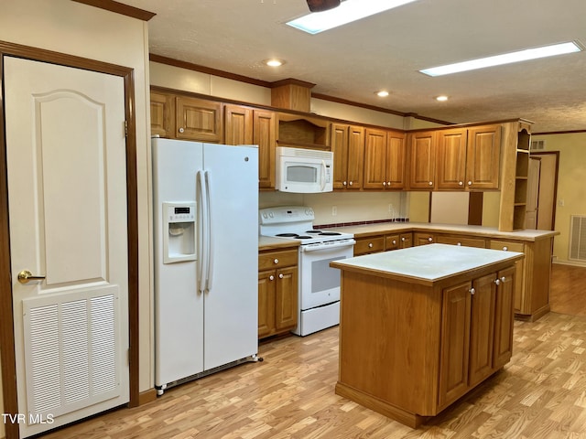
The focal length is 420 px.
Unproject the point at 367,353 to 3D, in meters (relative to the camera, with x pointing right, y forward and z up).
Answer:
(0.47, 2.63, -0.84)

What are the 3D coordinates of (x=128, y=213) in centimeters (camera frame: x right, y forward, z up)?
(-101, 257, 4)

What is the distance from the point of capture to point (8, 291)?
85.3 inches

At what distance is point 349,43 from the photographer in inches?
121

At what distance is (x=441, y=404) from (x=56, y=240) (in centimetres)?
237

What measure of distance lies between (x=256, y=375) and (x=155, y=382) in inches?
28.8

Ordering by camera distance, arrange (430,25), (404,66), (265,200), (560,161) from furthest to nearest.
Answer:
(560,161) → (265,200) → (404,66) → (430,25)

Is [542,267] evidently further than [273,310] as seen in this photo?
Yes

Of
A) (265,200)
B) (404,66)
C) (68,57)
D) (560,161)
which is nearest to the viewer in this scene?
(68,57)

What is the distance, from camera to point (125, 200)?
8.38 ft

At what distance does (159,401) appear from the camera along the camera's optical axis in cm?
274

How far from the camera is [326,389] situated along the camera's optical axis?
2.93 m

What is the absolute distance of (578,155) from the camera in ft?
23.9

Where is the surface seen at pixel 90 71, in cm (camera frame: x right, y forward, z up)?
(-115, 238, 84)

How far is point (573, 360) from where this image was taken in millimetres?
3455

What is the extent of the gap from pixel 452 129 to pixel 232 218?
3303 mm

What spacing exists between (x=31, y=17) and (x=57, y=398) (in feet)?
6.72

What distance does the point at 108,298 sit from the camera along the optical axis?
251 centimetres

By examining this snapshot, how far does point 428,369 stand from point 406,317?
0.30m

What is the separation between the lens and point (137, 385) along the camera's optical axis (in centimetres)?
267

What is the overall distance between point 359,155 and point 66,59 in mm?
3343

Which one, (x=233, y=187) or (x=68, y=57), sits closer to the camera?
(x=68, y=57)

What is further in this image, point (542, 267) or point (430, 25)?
point (542, 267)
